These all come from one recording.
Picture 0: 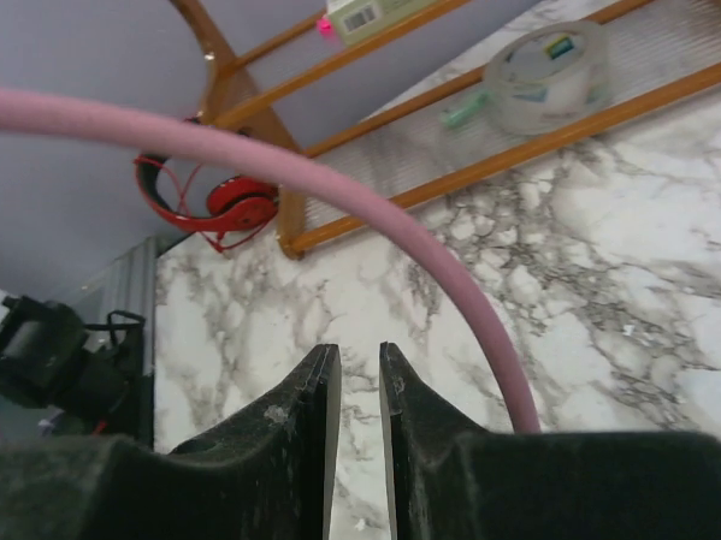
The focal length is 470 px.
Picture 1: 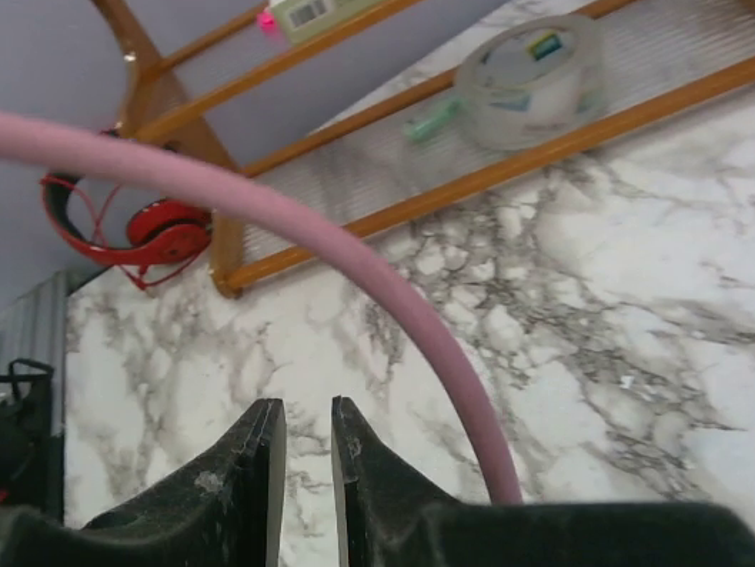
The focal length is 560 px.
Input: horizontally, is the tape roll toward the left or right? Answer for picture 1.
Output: Right.
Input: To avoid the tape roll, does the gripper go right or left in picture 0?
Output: Left.
